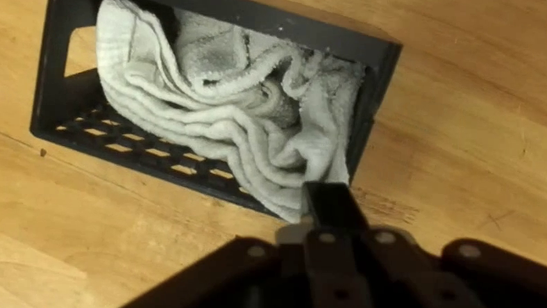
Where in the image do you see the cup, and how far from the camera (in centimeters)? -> I can't tell, because I don't see any cup.
Where in the image do you see the perforated black box, and how far from the camera (in centimeters)? -> (246, 12), 18.3 centimetres
